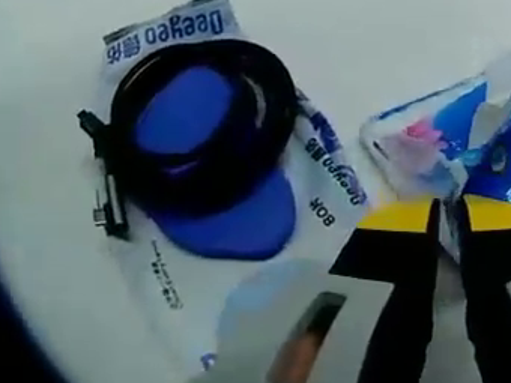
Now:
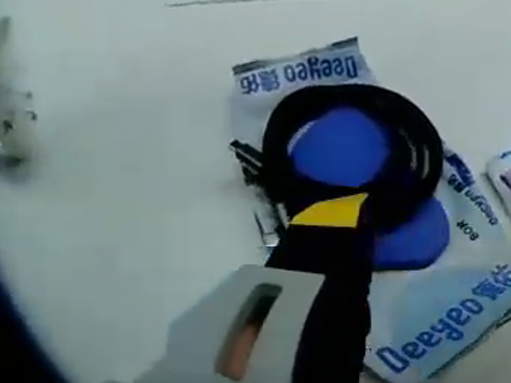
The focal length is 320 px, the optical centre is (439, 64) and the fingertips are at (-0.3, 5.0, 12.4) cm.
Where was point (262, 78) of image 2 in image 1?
[125, 45]
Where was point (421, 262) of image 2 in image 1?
[258, 250]
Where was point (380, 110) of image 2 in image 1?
[240, 66]
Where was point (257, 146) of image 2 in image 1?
[104, 115]
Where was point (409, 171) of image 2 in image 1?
[251, 132]
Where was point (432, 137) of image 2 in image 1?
[286, 92]
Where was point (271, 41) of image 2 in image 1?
[152, 8]
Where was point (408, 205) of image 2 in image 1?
[246, 176]
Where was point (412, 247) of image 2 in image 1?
[250, 231]
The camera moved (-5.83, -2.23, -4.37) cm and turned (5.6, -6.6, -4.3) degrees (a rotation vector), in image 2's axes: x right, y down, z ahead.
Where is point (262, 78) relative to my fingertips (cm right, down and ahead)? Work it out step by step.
Match in image 1: (125, 45)
Lens distortion: too large to triangulate
Depth by eye ≈ 18.9 cm
Right of the camera ≈ -11.8 cm
Down from the camera ≈ 1.0 cm
From the fingertips = (right, down, depth) − fingertips = (-11.8, 1.0, 18.9) − (-0.3, 5.0, 12.4) = (-11.5, -4.0, 6.5) cm
If I closed now, would that point be between the fingertips? no
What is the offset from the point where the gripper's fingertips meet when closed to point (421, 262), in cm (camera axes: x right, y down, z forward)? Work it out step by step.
Match in image 1: (258, 250)
Lens distortion: too large to triangulate
Depth by eye ≈ 14.1 cm
Right of the camera ≈ -0.9 cm
Down from the camera ≈ 10.2 cm
From the fingertips = (right, down, depth) − fingertips = (-0.9, 10.2, 14.1) − (-0.3, 5.0, 12.4) = (-0.6, 5.2, 1.7) cm
If I closed now, would that point be between the fingertips? no
